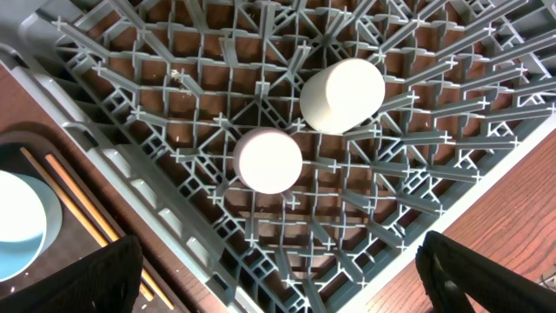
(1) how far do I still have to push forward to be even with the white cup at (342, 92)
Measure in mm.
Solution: 187 millimeters
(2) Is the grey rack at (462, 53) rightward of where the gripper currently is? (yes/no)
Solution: Yes
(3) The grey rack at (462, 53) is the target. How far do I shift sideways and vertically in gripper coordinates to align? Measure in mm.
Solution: 238 millimeters to the right / 41 millimeters up
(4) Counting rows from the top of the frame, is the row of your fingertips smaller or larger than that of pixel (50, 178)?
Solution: Larger
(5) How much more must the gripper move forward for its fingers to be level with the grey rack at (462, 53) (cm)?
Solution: 31.0 centimeters
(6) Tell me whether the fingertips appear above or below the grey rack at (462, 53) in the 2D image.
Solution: Below
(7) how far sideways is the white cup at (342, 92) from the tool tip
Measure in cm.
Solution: 6.0 centimeters to the right
